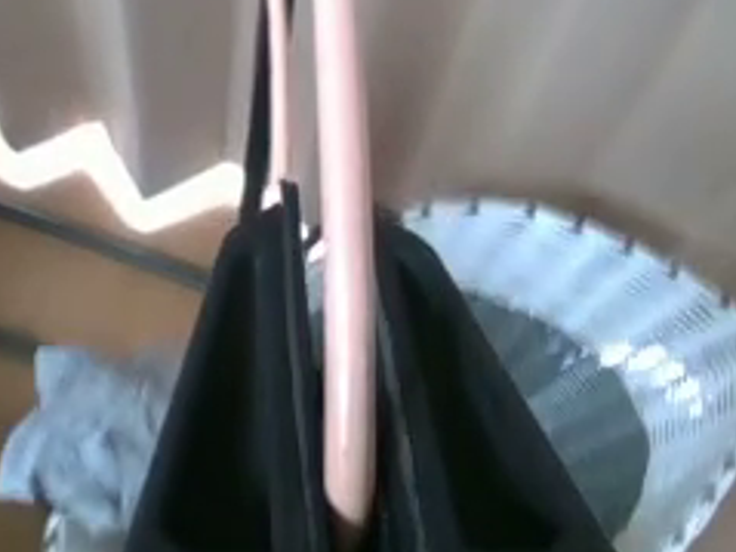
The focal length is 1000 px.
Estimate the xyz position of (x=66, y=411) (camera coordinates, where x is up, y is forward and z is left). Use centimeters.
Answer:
(-8.8, 62.9, 19.6)

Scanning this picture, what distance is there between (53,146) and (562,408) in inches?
26.95

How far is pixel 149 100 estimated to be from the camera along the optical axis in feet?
3.61

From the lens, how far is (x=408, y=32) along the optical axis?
3.053ft

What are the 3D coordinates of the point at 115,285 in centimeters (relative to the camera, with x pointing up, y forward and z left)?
(-1.2, 117.0, 30.3)

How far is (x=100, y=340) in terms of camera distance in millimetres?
1140

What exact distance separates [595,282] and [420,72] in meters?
0.27

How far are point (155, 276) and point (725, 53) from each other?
2.159 feet

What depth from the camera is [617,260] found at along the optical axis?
85.3cm

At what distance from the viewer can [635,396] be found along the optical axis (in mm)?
900

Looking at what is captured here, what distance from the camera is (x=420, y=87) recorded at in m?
1.00

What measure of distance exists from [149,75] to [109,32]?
0.08 m

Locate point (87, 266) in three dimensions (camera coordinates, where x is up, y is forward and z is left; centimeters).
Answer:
(1.0, 117.3, 33.8)

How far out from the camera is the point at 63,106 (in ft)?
3.87

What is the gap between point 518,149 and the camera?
1030mm

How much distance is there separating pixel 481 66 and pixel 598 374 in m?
0.30

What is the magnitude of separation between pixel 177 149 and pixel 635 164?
1.708 ft

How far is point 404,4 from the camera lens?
90.1cm
